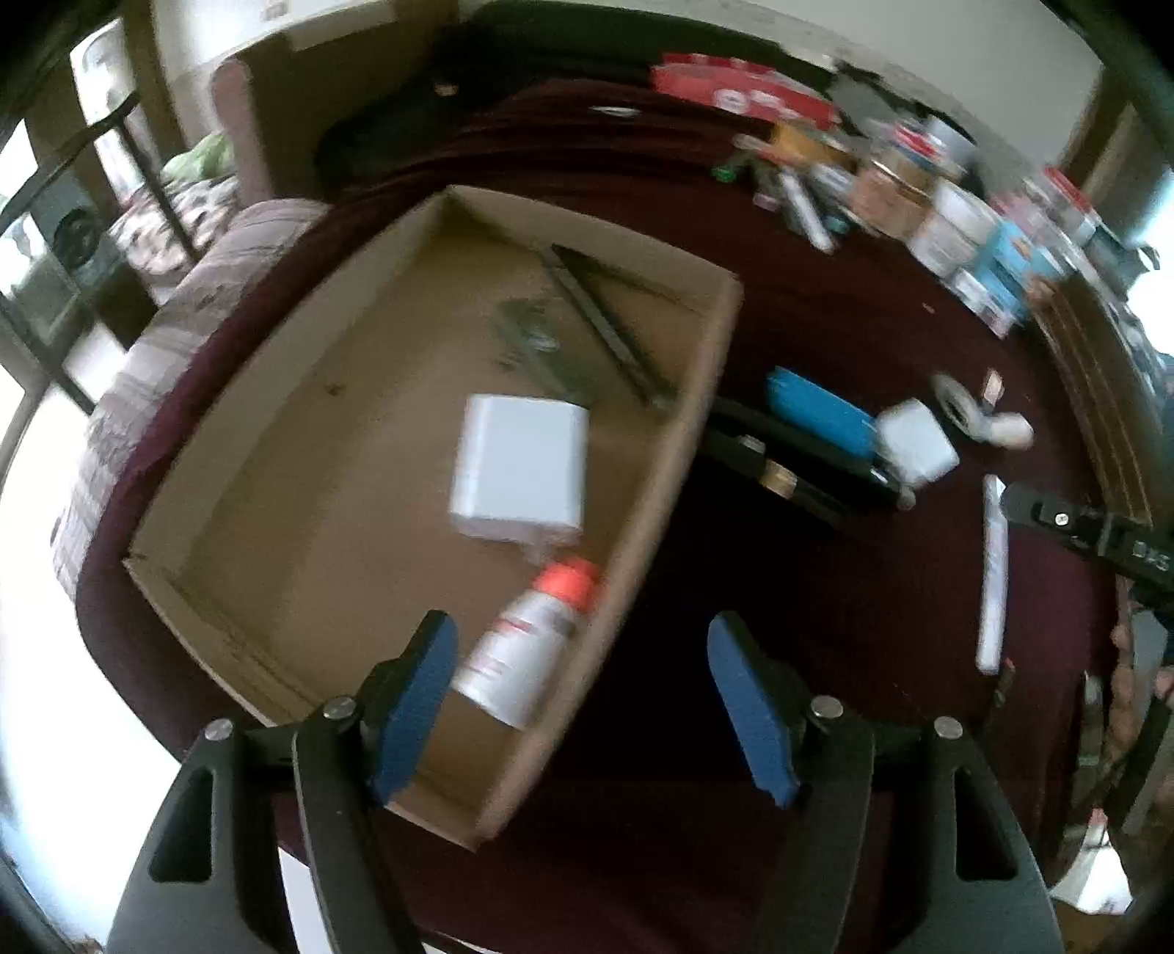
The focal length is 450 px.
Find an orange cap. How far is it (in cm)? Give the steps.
Pixel: (569, 581)
Edge pixels: (546, 567), (592, 591)
Size in pixels = √((592 - 546)² + (591 - 567)²) = 52 px
Physical size ≈ 2.1 cm
Distance = focal length · physical size / size in pixels = 450 · 2.1 / 52 = 18.2 cm
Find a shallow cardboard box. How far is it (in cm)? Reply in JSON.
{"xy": [295, 544], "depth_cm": 18.6}
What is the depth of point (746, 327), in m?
0.274
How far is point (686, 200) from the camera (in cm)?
33.5
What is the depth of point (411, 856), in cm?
13.9
